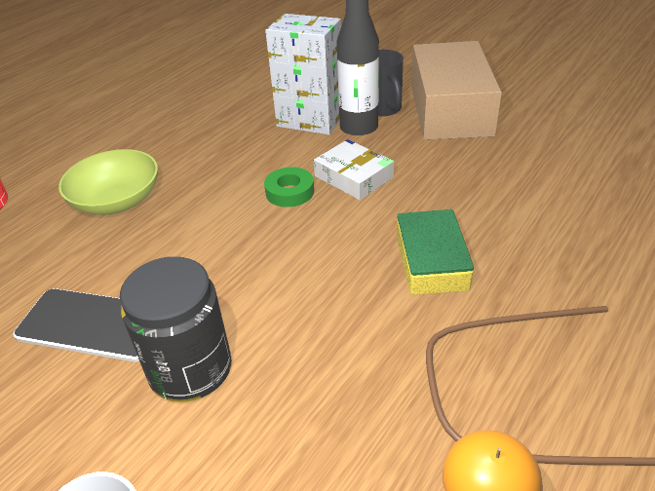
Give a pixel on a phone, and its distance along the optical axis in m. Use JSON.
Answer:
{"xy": [78, 324], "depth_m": 0.662}

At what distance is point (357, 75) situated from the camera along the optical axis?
0.876 meters

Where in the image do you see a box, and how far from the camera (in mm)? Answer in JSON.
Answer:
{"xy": [304, 72], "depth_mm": 892}

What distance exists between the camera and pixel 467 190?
0.824 m

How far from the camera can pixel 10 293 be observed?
715 millimetres

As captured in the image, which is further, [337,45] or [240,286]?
[337,45]

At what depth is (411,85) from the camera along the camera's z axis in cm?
104.6

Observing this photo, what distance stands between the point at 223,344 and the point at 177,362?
53mm

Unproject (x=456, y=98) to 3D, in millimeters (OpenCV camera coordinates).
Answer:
(183, -208, 878)

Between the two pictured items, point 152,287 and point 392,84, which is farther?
point 392,84

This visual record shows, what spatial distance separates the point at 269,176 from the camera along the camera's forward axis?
838 mm

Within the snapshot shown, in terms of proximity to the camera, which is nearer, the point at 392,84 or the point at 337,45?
the point at 337,45

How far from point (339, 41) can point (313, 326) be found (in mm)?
429

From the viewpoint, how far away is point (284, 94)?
3.053 ft

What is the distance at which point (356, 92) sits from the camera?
894 mm

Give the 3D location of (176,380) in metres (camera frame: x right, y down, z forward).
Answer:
(-0.140, 0.125, 0.561)

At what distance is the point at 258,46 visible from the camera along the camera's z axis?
3.986 ft

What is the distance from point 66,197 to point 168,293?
0.367m

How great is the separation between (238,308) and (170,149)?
0.370 meters
